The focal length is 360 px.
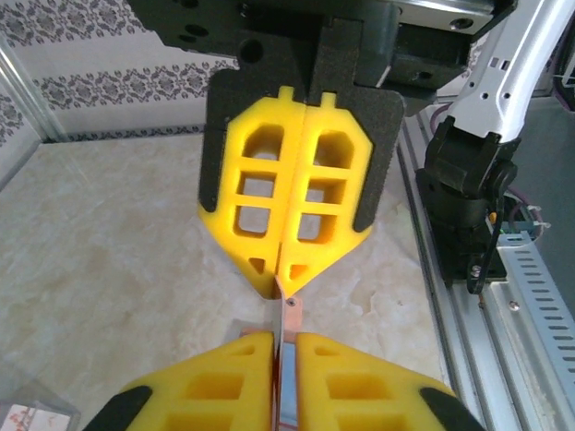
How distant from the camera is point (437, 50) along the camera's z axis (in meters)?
0.114

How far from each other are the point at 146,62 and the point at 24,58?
0.243 m

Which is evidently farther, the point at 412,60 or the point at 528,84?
the point at 528,84

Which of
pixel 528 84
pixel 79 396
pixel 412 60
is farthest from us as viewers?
pixel 79 396

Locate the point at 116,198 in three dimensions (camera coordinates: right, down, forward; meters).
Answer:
(-0.284, -0.027, 0.598)

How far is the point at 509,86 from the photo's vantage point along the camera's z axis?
0.332 meters

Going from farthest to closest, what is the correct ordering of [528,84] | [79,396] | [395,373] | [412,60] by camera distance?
[79,396]
[528,84]
[412,60]
[395,373]

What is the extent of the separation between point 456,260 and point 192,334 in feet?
1.057

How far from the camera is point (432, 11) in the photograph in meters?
0.096

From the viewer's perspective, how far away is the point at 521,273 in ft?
1.387

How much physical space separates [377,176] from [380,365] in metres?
0.050

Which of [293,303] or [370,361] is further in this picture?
[293,303]

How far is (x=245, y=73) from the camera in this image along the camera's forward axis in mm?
92

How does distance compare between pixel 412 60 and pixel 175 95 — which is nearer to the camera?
pixel 412 60

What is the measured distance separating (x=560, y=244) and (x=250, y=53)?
498 mm

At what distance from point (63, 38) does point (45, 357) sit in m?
0.569

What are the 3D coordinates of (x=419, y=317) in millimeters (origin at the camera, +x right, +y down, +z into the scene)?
(146, 113, 400)

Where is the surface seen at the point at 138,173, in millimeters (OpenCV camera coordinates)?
(-264, -75, 641)

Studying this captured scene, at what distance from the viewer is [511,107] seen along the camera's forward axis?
33.8 cm

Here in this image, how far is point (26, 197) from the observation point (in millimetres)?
628

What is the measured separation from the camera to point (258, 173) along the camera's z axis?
4.02 inches

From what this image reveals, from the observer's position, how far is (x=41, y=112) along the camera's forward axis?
764mm

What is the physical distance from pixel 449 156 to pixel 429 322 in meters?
0.180
